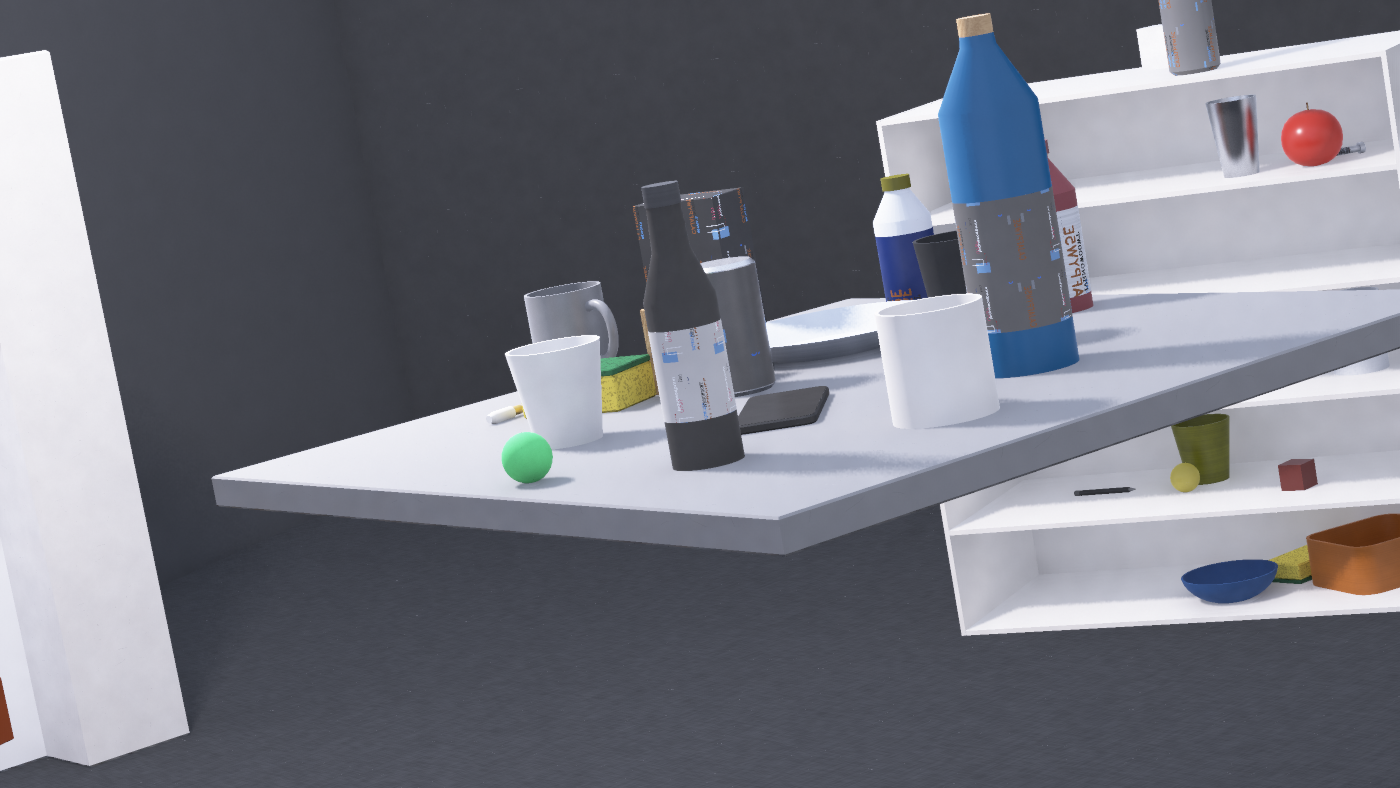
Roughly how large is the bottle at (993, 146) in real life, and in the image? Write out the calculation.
Actual span ~ 31.2 cm
Opposite edges: (973, 16), (1030, 374)
Span in the image = sqrt((1030 - 973)**2 + (374 - 16)**2) = 363 px
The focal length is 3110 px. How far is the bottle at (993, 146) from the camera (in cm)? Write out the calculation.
Depth = focal length * actual span / span in the image = 3110 * 31.2 / 363 = 267.3 cm
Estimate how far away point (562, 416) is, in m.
2.732
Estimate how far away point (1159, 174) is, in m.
4.511
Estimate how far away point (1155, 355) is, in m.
2.676
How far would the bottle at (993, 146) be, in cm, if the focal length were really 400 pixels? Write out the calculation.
Depth = focal length * actual span / span in the image = 400 * 31.2 / 363 = 34.4 cm
